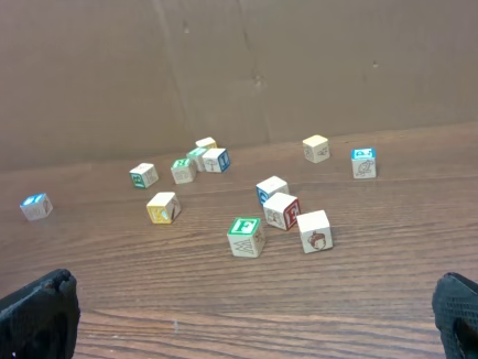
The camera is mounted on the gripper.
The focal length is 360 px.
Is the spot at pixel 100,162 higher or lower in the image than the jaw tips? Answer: Higher
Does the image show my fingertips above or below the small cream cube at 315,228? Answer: Below
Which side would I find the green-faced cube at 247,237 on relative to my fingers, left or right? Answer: Left
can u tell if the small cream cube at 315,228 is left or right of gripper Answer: Right
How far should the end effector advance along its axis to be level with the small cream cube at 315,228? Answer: 23.0 cm
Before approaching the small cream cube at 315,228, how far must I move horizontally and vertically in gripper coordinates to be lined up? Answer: Right 5.0 cm; down 14.3 cm
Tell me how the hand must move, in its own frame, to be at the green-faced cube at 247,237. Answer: Left 2.0 cm; down 16.0 cm; forward 23.7 cm
